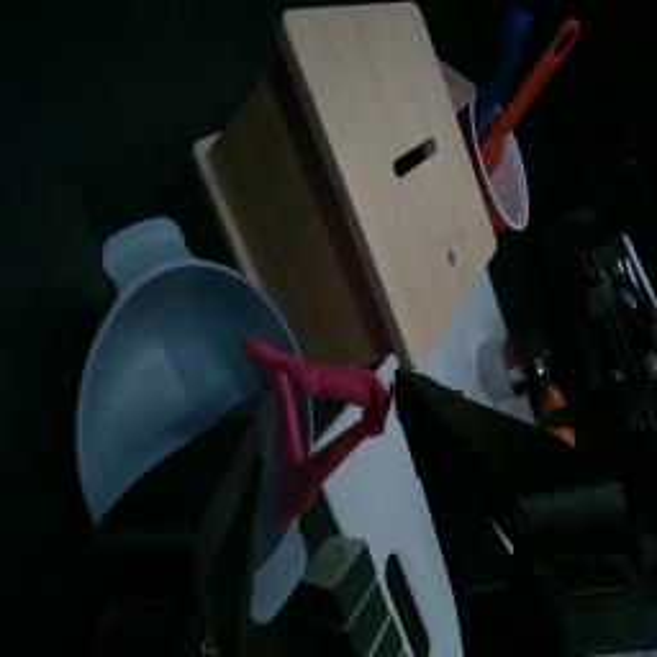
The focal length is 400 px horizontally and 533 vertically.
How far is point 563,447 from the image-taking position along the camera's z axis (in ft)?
0.278

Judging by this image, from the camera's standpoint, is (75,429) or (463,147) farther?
(463,147)

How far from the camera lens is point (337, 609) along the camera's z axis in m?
0.235

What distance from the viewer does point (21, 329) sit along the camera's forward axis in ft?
0.603

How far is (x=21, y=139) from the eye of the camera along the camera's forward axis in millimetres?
196

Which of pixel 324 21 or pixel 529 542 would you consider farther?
pixel 324 21

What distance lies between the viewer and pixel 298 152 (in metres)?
0.210

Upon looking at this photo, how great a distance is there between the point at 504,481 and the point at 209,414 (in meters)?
0.188

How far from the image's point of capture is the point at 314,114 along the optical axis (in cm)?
18.9

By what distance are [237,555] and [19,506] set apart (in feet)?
0.425

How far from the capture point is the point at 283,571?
7.71 inches

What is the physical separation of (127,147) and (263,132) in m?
0.082

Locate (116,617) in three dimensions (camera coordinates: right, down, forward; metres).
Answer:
(-0.037, 0.037, 0.068)

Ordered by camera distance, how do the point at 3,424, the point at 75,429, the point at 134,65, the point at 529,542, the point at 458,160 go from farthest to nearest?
the point at 458,160, the point at 134,65, the point at 3,424, the point at 75,429, the point at 529,542

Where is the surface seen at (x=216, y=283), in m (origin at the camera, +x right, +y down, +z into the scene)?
(-0.058, -0.018, 0.209)

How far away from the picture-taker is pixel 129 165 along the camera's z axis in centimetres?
23.1

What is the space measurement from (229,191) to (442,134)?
0.145 metres

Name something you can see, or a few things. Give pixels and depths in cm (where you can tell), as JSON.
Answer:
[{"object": "dough strip", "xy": [342, 383]}, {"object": "bowl", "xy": [160, 360], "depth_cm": 21.9}]
